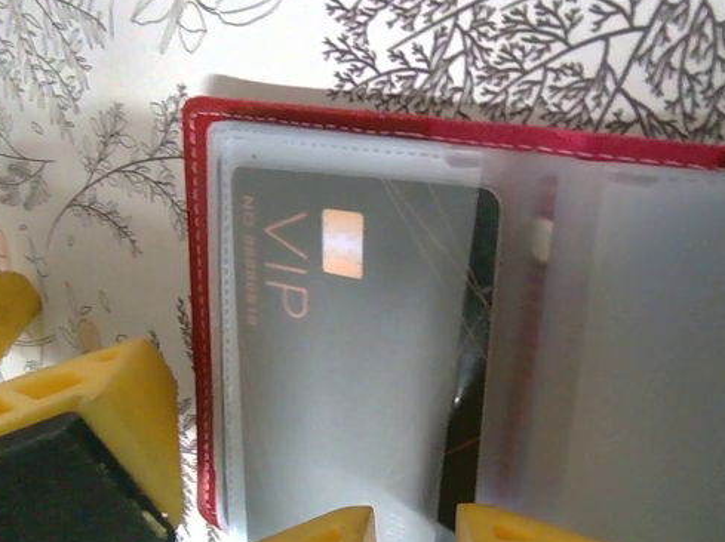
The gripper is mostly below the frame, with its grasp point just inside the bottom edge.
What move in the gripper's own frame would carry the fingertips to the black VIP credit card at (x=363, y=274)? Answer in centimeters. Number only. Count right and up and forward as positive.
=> -0.9, +3.2, +3.0
